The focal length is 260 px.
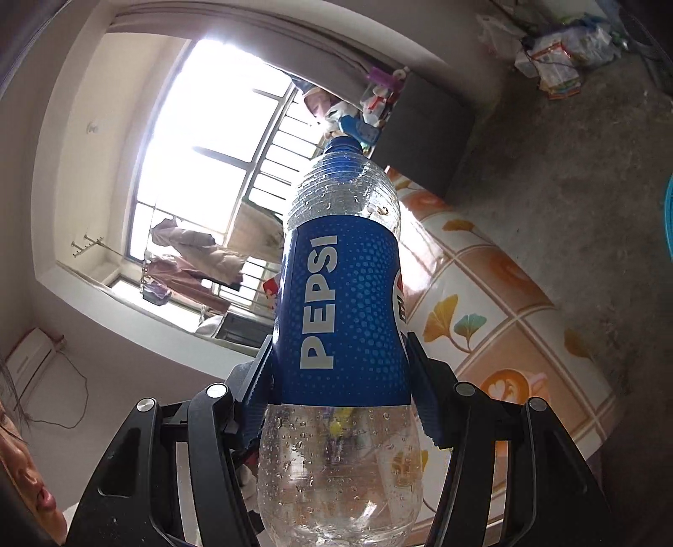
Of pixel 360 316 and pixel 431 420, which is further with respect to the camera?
pixel 360 316

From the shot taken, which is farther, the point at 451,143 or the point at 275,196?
the point at 275,196

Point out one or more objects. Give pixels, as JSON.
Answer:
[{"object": "clear Pepsi bottle", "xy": [341, 303]}]

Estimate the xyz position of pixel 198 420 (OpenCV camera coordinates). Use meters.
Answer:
(-0.042, 0.041, 0.057)

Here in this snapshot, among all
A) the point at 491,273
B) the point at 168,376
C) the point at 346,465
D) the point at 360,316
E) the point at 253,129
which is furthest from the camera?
the point at 253,129

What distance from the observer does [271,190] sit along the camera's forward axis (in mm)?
2318

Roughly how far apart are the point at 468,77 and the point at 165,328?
2.24 metres

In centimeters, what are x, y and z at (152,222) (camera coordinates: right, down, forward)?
(-212.6, -59.9, 225.4)

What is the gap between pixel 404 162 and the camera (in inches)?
40.46

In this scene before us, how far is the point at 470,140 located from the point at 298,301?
1295 millimetres

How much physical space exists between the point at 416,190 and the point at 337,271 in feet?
1.21

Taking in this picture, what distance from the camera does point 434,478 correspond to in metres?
0.15

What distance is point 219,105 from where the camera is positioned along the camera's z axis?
1.94 metres

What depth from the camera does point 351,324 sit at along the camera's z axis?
9.1cm

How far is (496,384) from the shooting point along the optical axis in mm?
147

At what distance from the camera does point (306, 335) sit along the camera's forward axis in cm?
9.1

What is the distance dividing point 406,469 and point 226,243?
2.59 meters

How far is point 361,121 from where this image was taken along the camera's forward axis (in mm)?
956
